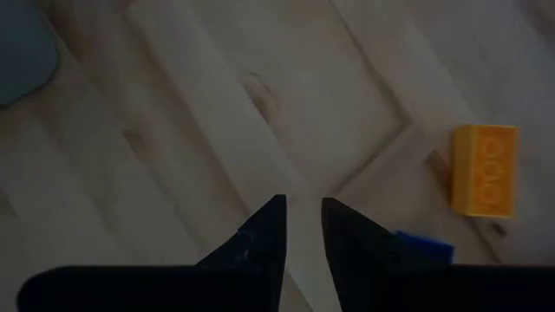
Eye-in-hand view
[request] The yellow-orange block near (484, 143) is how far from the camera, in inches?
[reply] 7.7 inches
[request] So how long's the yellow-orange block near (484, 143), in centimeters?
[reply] 6.3 centimeters
